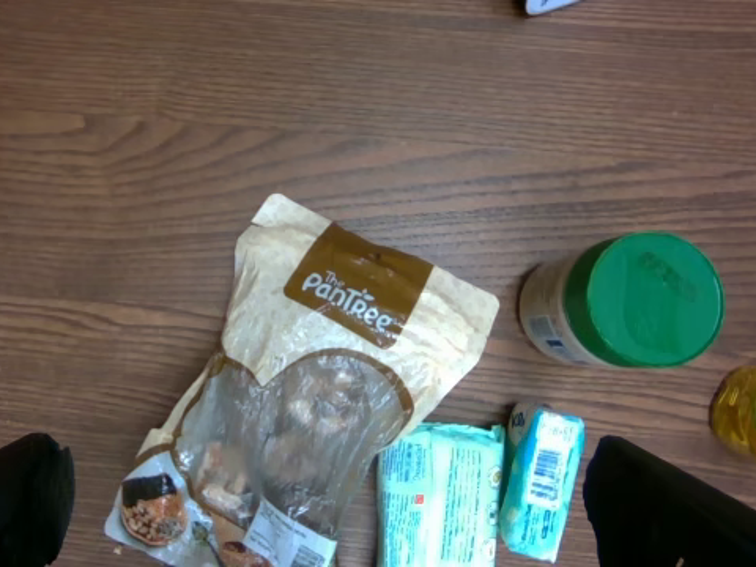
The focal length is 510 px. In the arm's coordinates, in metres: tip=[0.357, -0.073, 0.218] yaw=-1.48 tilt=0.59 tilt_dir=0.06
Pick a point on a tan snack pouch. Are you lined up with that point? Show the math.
Tan snack pouch: pixel (326, 378)
Where the gripper would land: (302, 393)
Error right in the picture ~ 0.014 m
Error up in the picture ~ 0.008 m
Picture right, in the arm's axes = (cos(yaw), sin(yaw)) = (cos(-1.48), sin(-1.48)) = (0.091, -0.996)
Picture up, in the arm's axes = (-sin(yaw), cos(yaw)) = (0.996, 0.091)
Move = error right * picture right + error up * picture up = 0.014 * (0.091, -0.996) + 0.008 * (0.996, 0.091) = (0.009, -0.013) m
Goal = tip + move = (0.357, -0.073) + (0.009, -0.013) = (0.366, -0.086) m
Distance to move = sqrt(0.009**2 + (-0.013)**2) = 0.016 m
Lined up (within 0.02 m)? 0.016 < 0.02, so yes
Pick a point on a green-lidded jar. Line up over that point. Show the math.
Green-lidded jar: pixel (626, 303)
Where the gripper would land: (302, 393)
Error right in the picture ~ 0.153 m
Error up in the picture ~ 0.047 m
Picture right, in the arm's axes = (cos(yaw), sin(yaw)) = (cos(-1.48), sin(-1.48)) = (0.091, -0.996)
Picture up, in the arm's axes = (-sin(yaw), cos(yaw)) = (0.996, 0.091)
Move = error right * picture right + error up * picture up = 0.153 * (0.091, -0.996) + 0.047 * (0.996, 0.091) = (0.061, -0.148) m
Goal = tip + move = (0.357, -0.073) + (0.061, -0.148) = (0.418, -0.221) m
Distance to move = sqrt(0.061**2 + (-0.148)**2) = 0.160 m
Lined up before moving (within 0.02 m)? 0.160 >= 0.02, so no
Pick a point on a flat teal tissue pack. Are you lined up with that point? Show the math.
Flat teal tissue pack: pixel (440, 496)
Where the gripper would land: (302, 393)
Error right in the picture ~ 0.078 m
Error up in the picture ~ -0.057 m
Picture right, in the arm's axes = (cos(yaw), sin(yaw)) = (cos(-1.48), sin(-1.48)) = (0.091, -0.996)
Picture up, in the arm's axes = (-sin(yaw), cos(yaw)) = (0.996, 0.091)
Move = error right * picture right + error up * picture up = 0.078 * (0.091, -0.996) + (-0.057) * (0.996, 0.091) = (-0.050, -0.083) m
Goal = tip + move = (0.357, -0.073) + (-0.050, -0.083) = (0.307, -0.156) m
Distance to move = sqrt((-0.050)**2 + (-0.083)**2) = 0.097 m
Lined up (within 0.02 m)? 0.097 >= 0.02, so no
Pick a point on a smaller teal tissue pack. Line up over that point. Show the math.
Smaller teal tissue pack: pixel (544, 482)
Where the gripper would land: (302, 393)
Error right in the picture ~ 0.128 m
Error up in the picture ~ -0.044 m
Picture right, in the arm's axes = (cos(yaw), sin(yaw)) = (cos(-1.48), sin(-1.48)) = (0.091, -0.996)
Picture up, in the arm's axes = (-sin(yaw), cos(yaw)) = (0.996, 0.091)
Move = error right * picture right + error up * picture up = 0.128 * (0.091, -0.996) + (-0.044) * (0.996, 0.091) = (-0.032, -0.131) m
Goal = tip + move = (0.357, -0.073) + (-0.032, -0.131) = (0.325, -0.204) m
Distance to move = sqrt((-0.032)**2 + (-0.131)**2) = 0.135 m
Lined up before moving (within 0.02 m)? 0.135 >= 0.02, so no
